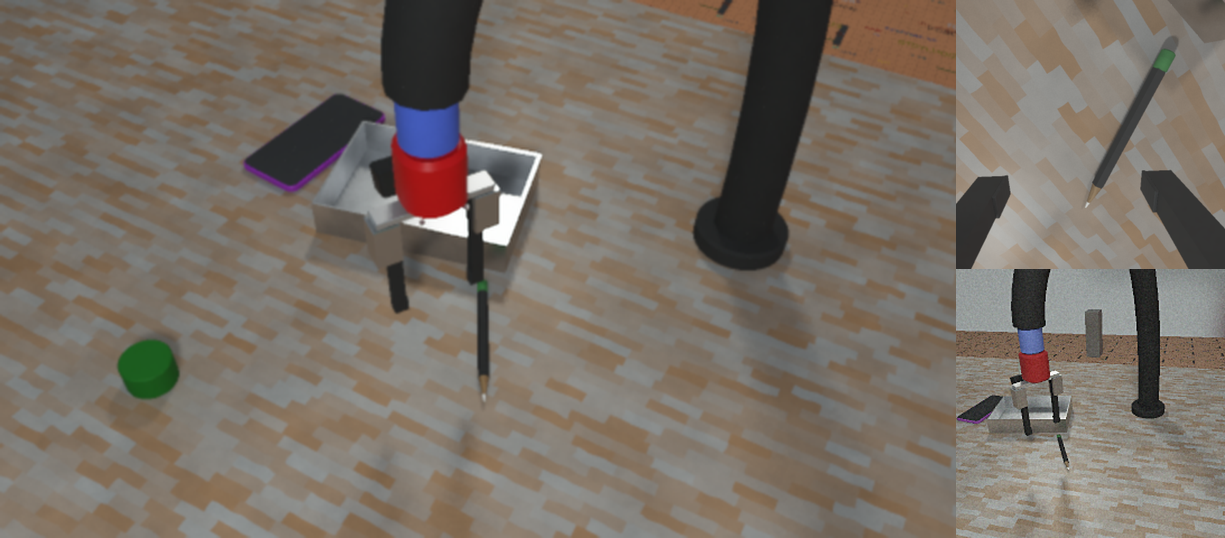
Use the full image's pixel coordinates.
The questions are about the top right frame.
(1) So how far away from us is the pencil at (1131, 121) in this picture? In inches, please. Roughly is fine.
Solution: around 6 inches
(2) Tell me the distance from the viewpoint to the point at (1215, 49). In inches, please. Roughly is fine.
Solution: around 6 inches
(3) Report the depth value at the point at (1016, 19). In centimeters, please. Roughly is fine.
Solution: around 14 centimeters
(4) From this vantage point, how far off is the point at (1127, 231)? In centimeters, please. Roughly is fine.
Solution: around 20 centimeters
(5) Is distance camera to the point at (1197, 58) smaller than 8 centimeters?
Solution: no
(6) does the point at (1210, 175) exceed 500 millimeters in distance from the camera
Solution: no
